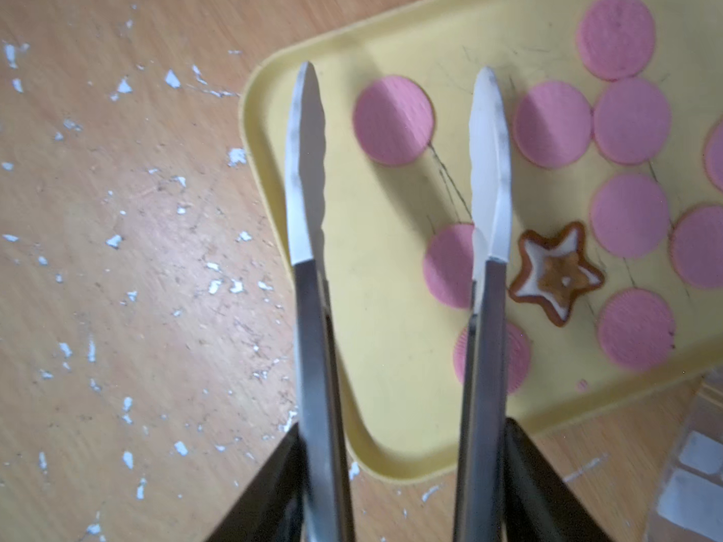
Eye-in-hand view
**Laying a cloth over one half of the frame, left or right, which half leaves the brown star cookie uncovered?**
left

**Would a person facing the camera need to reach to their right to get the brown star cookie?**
no

